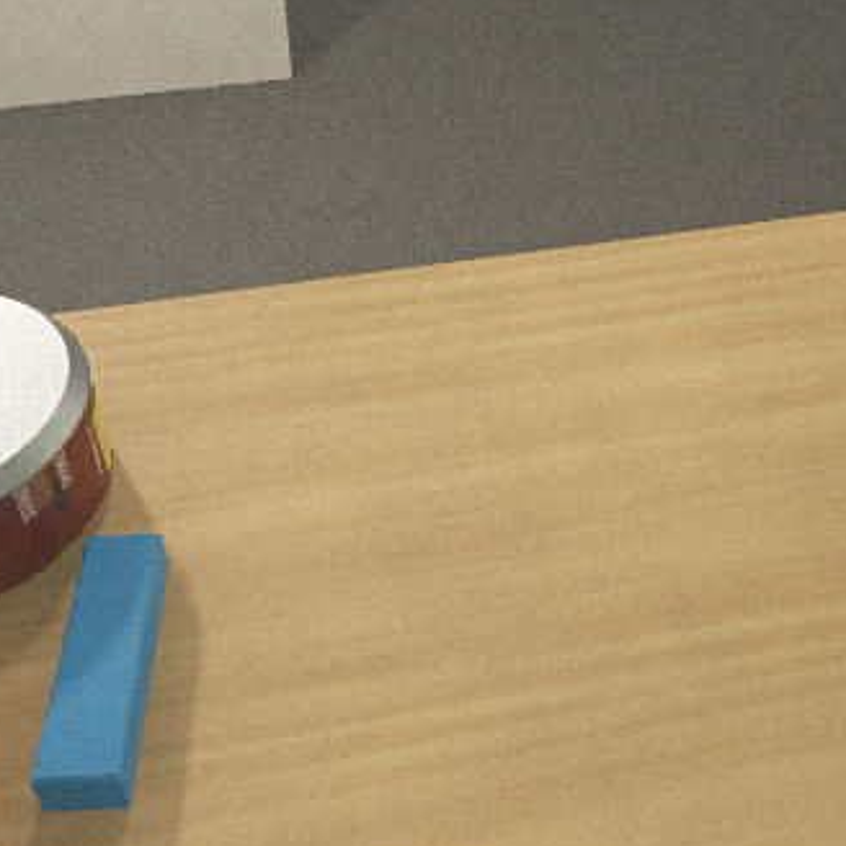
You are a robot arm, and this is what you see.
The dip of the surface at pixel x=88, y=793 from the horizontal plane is 89 degrees.
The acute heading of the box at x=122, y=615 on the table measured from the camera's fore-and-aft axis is 2 degrees.
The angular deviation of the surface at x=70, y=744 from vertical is 90 degrees.
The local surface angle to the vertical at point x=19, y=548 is 0 degrees.
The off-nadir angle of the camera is 47 degrees.
